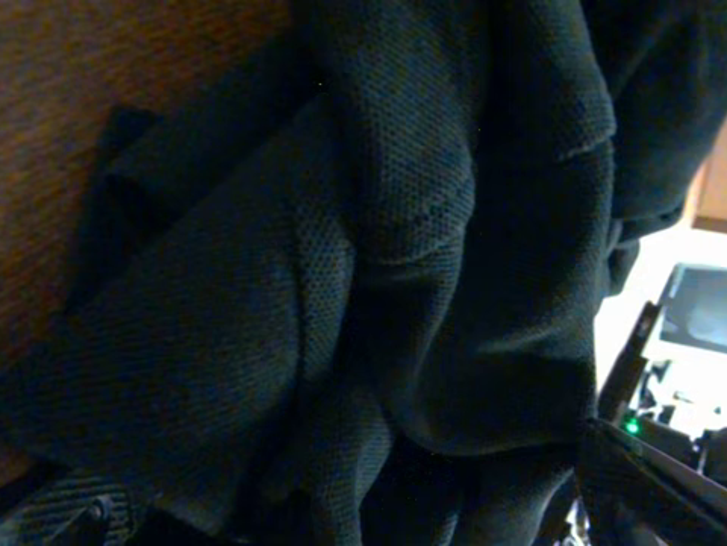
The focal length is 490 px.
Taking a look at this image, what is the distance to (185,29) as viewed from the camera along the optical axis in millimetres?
88

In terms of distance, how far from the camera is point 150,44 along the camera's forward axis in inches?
3.30

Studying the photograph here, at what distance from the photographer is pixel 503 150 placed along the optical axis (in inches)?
3.33

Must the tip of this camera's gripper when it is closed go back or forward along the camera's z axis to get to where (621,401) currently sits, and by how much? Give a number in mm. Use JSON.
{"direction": "forward", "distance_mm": 425}

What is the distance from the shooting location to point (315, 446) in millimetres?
82

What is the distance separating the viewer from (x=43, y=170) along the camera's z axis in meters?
0.076

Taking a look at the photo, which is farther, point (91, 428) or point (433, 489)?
point (433, 489)

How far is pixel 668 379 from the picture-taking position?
8.777 feet

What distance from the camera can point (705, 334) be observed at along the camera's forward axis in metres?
2.460

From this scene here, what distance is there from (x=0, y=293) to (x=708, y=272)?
9.503 ft

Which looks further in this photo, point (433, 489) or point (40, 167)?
point (433, 489)

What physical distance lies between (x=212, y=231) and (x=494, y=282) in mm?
50

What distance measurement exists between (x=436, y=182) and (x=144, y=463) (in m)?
0.058

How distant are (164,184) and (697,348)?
10.027 feet

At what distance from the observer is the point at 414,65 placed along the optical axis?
0.233ft

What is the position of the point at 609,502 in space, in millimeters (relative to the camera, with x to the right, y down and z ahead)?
(42, 39, 84)

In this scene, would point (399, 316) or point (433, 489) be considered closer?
point (399, 316)

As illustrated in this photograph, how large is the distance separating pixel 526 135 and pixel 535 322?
32mm

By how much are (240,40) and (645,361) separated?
601mm

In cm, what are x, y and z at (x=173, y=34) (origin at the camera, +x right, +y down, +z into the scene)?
(-3.4, -4.2, 8.6)

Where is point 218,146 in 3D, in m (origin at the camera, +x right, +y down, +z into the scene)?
(-0.025, -0.022, 0.085)

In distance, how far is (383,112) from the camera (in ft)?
0.231

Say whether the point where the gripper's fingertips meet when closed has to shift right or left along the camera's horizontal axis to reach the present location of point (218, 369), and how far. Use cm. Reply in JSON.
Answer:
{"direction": "left", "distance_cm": 1.9}

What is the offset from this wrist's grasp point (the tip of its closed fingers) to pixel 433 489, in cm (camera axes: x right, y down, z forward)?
(1.7, 1.2, 1.0)

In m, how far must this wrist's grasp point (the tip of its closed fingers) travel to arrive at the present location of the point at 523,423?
0.034
